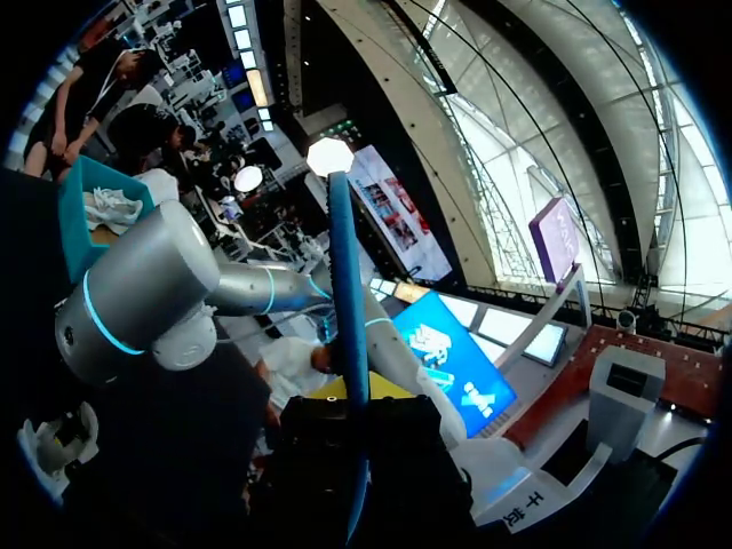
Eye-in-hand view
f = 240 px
In this image, the depth of point (175, 257) is roughly thirteen centimetres.
From where the picture was taken, point (459, 256) is about five hundred ninety-five centimetres away.
The range from the camera to point (526, 272) is four hundred fifty-seven centimetres.
The actual distance between point (213, 117) and point (466, 136) is close to five hundred eighty-six centimetres.
The photo places point (466, 136) at a depth of four hundred forty-six centimetres.
Between point (213, 117) and point (225, 344), the one lying at greater depth is point (213, 117).
Point (413, 232) has a depth from the camera of six hundred twenty-seven centimetres.
As the crow flies, point (459, 256) to point (413, 232) is one hundred thirty-seven centimetres.
